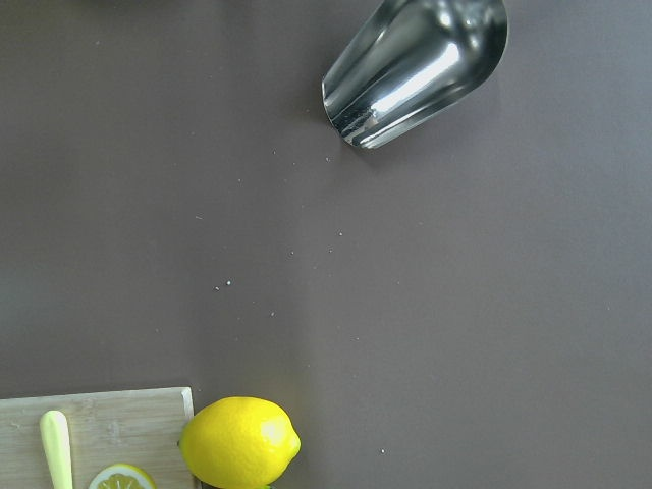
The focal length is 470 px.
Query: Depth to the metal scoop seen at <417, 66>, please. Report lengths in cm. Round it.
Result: roughly 36 centimeters
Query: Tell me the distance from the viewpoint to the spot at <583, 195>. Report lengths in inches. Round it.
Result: roughly 15 inches
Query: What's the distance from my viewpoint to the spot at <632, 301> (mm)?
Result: roughly 370 millimeters
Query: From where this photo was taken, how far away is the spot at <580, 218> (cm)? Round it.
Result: roughly 37 centimeters
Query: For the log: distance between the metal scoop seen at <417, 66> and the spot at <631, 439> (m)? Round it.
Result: roughly 0.34 meters
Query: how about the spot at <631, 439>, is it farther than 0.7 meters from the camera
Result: no
